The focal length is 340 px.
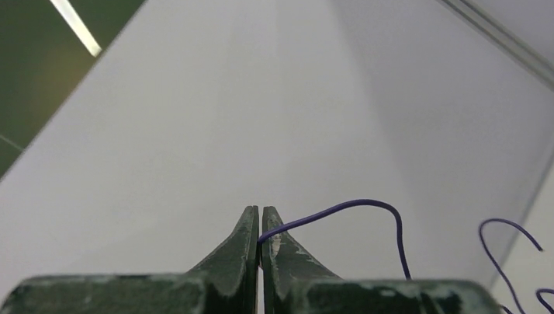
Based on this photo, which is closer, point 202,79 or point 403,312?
point 403,312

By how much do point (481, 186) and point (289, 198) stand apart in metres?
0.445

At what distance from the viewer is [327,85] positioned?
72.6 cm

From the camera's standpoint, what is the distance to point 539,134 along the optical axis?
812 millimetres

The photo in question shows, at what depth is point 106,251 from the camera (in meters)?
0.595

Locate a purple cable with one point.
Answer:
(335, 209)

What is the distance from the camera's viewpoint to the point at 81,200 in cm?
60.0

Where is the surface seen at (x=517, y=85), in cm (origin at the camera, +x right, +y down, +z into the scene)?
(57.3, -16.9, 81.8)

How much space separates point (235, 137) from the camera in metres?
0.672

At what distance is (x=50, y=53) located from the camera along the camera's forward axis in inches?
69.28

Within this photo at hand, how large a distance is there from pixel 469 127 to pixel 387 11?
1.060 feet

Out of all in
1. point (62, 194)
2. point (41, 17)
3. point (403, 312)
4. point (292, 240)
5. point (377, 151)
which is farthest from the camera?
point (41, 17)

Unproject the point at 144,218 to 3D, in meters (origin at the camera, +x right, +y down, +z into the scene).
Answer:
(-0.249, 0.116, 0.616)

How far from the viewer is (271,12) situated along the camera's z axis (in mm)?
724

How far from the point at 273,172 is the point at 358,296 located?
64.5 cm

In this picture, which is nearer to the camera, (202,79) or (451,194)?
(202,79)

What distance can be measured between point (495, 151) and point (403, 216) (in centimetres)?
27.7

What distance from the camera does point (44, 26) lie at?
1.778 m
